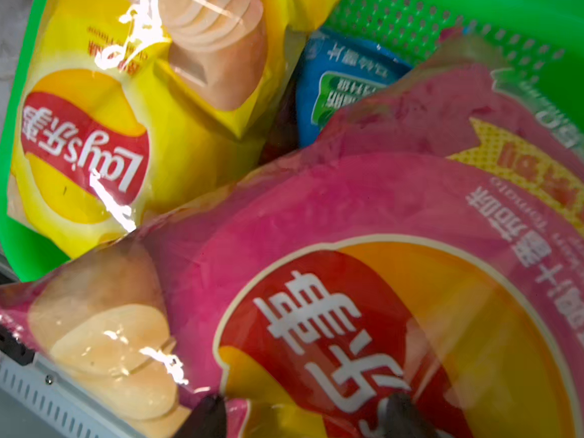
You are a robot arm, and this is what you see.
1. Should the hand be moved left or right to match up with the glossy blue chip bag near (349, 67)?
right
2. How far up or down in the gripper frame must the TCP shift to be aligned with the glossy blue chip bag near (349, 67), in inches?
2.9 inches up
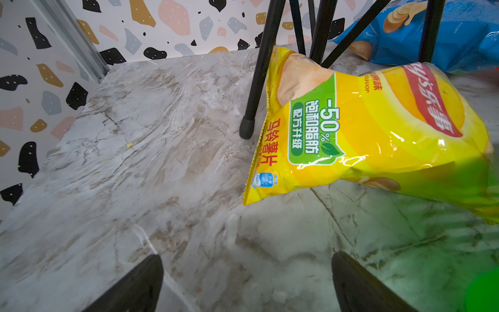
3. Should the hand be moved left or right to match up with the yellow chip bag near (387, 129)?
right
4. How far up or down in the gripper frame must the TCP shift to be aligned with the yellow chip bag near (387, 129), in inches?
2.1 inches up
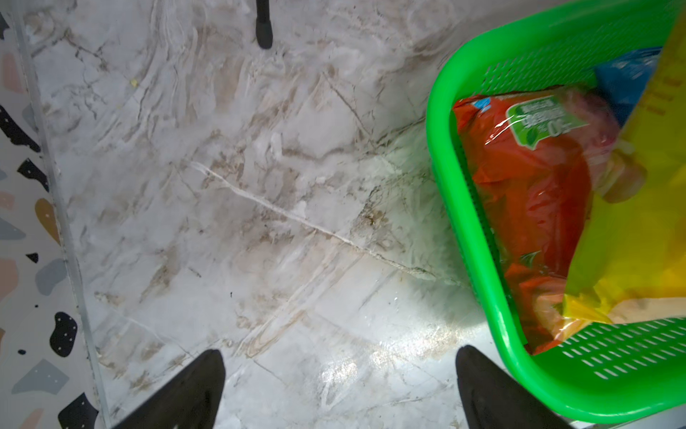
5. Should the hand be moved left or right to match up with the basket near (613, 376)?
right
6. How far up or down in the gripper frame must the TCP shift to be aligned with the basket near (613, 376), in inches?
3.3 inches down
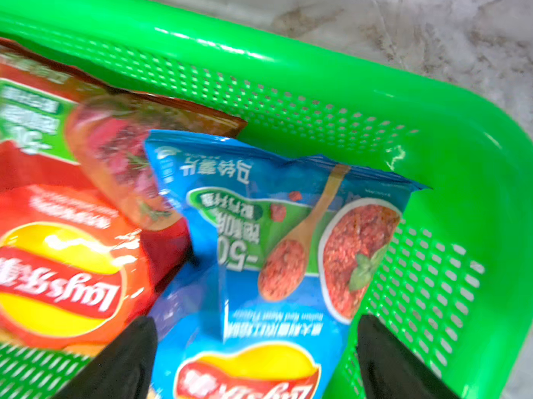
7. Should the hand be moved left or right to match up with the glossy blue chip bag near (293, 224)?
right
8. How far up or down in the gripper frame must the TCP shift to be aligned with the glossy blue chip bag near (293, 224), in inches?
0.4 inches up
